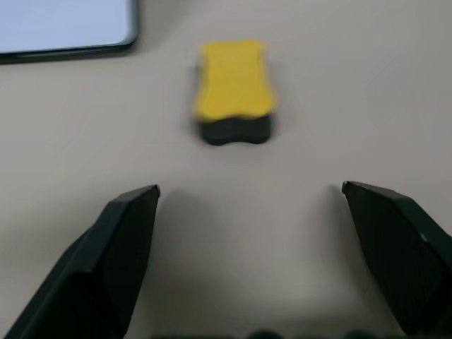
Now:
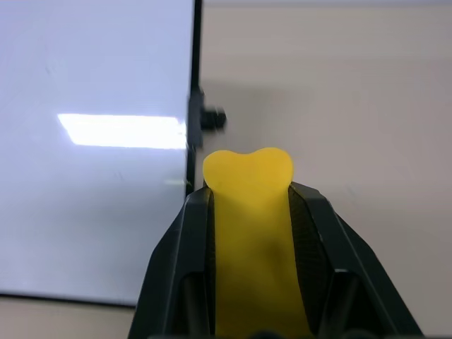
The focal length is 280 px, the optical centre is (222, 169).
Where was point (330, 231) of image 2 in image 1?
on the gripper
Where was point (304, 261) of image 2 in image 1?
on the gripper
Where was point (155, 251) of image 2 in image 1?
on the gripper
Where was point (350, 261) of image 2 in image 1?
on the gripper
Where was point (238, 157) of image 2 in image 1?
moved
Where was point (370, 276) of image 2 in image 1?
on the gripper
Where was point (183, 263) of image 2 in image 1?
on the gripper
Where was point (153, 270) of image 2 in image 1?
on the gripper
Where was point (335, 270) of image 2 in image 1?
on the gripper
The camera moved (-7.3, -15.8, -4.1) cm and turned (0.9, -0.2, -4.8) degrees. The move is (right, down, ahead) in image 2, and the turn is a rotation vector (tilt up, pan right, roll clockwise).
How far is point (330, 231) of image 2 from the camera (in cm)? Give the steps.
Match in image 1: it moves with the camera, so can't triangulate
Estimated depth: about 6.7 cm
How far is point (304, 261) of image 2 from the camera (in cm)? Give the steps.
Match in image 1: it moves with the camera, so can't triangulate
Estimated depth: about 7.7 cm
